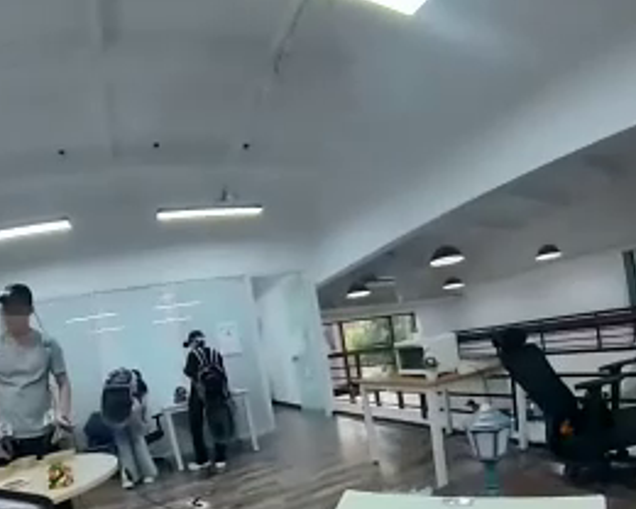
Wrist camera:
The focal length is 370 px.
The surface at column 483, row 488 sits 0.55 m from the camera.
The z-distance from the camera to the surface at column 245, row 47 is 3.32 m.
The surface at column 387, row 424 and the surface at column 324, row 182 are 3.44 m apart.
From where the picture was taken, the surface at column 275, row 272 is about 5.69 m away.
